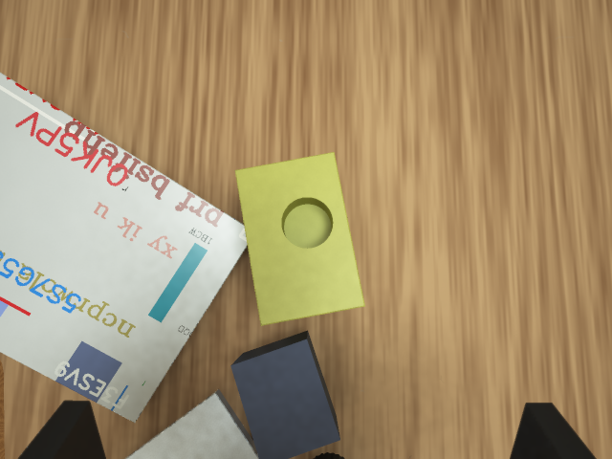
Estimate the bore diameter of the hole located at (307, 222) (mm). 24
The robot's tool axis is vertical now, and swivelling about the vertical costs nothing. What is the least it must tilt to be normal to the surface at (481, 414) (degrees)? 0
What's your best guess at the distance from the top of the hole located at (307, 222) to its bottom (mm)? 17
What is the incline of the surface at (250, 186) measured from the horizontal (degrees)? 0
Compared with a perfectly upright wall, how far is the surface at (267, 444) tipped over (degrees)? 90
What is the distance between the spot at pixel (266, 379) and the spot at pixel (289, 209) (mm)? 88
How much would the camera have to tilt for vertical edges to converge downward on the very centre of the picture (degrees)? 7
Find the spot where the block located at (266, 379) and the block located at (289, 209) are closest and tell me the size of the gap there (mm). 13
